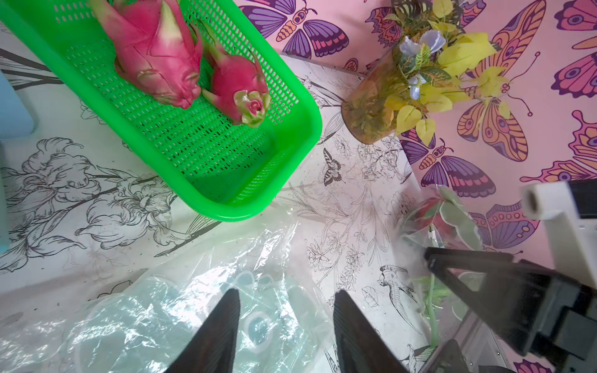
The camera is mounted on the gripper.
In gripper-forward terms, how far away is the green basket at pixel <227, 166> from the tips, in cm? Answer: About 25.6 centimetres along the axis.
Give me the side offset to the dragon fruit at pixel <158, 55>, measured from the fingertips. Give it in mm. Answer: Close to 156 millimetres to the left.
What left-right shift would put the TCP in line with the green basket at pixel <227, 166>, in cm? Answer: For the green basket at pixel <227, 166>: 10.1 centimetres to the left.
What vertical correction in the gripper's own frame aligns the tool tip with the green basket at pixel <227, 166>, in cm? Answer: For the arm to point straight at the green basket at pixel <227, 166>, its up/down shift in gripper coordinates is 4.5 centimetres down.
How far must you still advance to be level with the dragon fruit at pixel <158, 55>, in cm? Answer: Approximately 22.7 centimetres.
